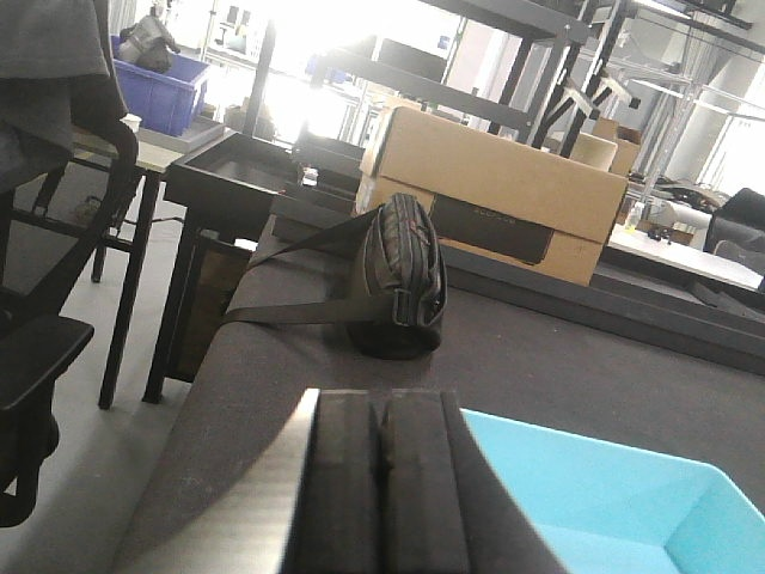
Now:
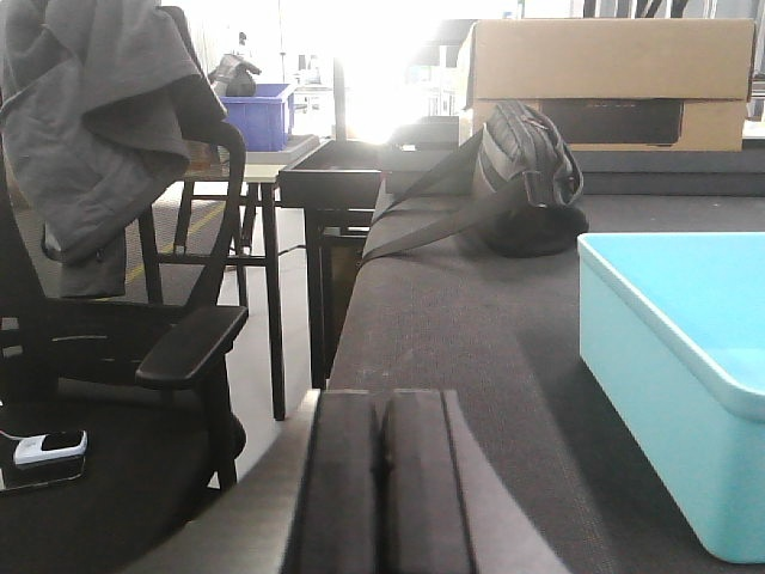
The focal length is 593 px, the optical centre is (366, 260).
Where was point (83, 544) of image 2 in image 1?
out of view
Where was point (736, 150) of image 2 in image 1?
[584, 284]
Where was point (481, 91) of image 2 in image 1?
[386, 169]
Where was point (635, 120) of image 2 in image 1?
[510, 235]
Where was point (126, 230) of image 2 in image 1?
out of view
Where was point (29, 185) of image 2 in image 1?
out of view
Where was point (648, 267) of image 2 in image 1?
hidden
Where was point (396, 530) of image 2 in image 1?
on the gripper
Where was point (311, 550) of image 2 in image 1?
on the gripper
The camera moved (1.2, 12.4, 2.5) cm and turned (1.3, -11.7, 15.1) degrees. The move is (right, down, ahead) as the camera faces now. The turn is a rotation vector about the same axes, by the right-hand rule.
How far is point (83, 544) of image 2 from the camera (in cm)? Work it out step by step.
Match in image 1: out of view, so can't triangulate
Depth ≈ 76.3 cm
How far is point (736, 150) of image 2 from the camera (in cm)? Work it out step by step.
Match in image 1: (584, 284)
Lens distortion: small
Corrected for the turn = (584, 284) rotated by (-1.3, 11.7, -15.1) degrees = (734, 220)
Shift in y = 220 - 150 = 70 px
Pixels from centre = 220 - 260 = -40 px
Depth = (focal length × move down - pixels from centre × move ahead) / shift = (593 × 12.4 - (-40) × 2.5) / 70 = (7353.2 - (-100)) / 70 = 7453.2 / 70 = 106.5 cm
